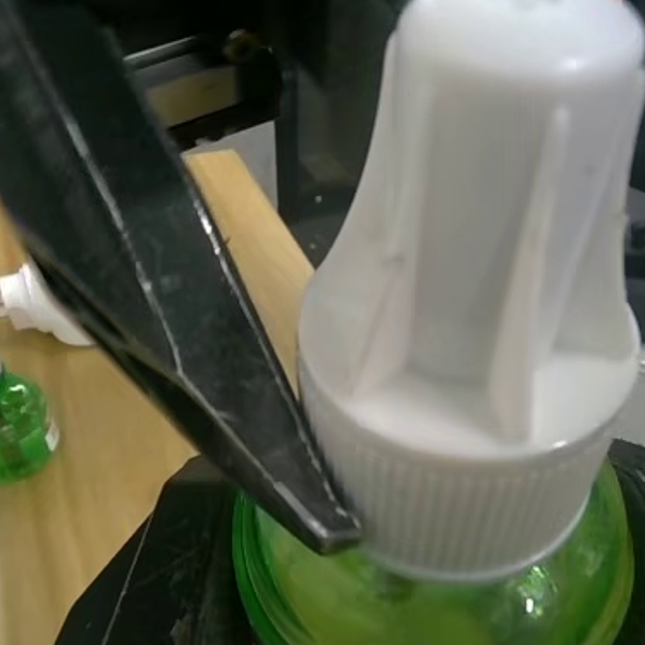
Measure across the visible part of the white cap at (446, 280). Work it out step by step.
Real size ≈ 2.6 cm
Opposite edges: (313, 277), (623, 286)
Size in pixels = sqrt((623 - 313)^2 + (286 - 277)^2) = 310 px
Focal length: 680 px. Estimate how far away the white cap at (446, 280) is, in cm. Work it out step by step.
Depth = focal length * real size / size in pixels = 680 * 2.6 / 310 = 5.7 cm
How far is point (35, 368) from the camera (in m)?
0.33
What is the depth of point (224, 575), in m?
0.07
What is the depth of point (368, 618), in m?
0.06
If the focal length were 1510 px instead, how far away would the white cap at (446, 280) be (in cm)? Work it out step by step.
Depth = focal length * real size / size in pixels = 1510 * 2.6 / 310 = 12.7 cm
